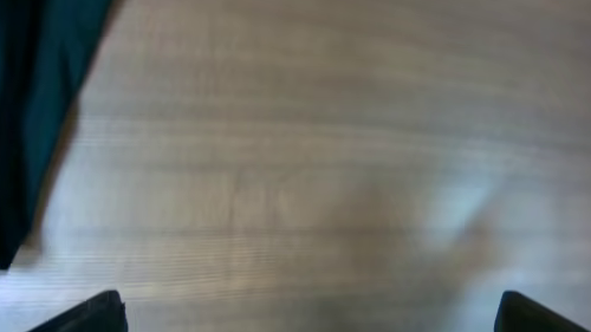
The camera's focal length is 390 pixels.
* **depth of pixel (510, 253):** 39.0 cm
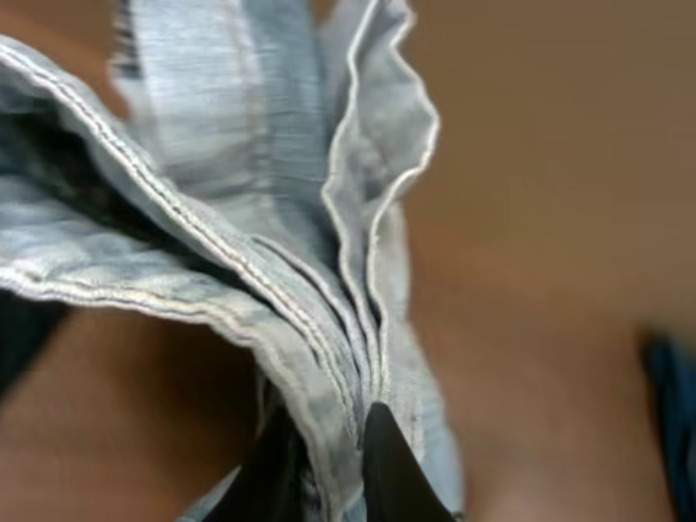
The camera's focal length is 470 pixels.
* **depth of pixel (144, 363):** 24.9 cm
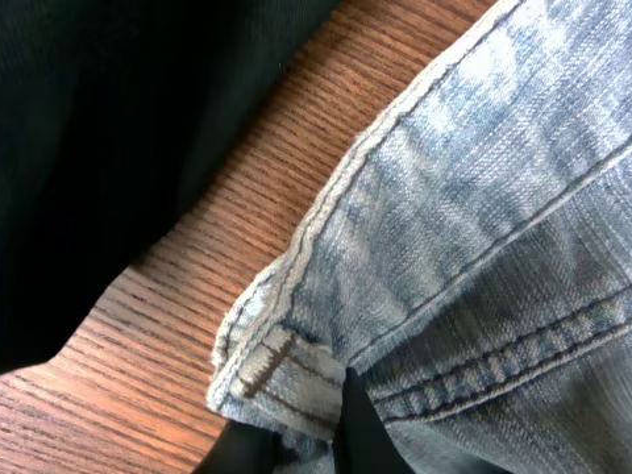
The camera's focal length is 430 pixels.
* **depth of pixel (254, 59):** 7.9 cm
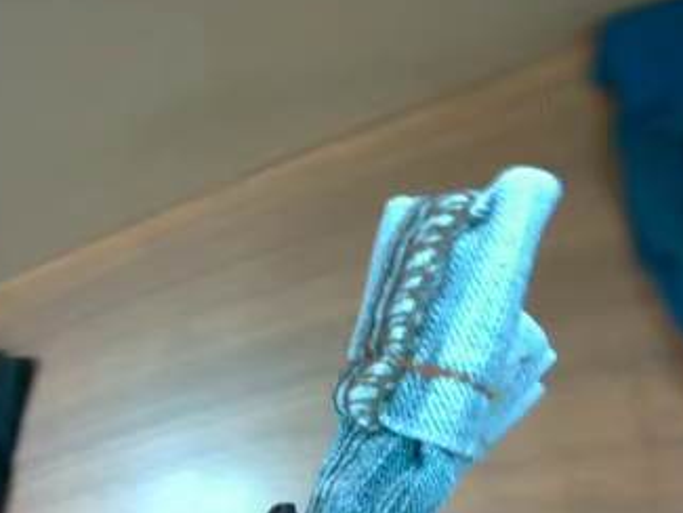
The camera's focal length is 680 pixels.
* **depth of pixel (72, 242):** 76.2 cm
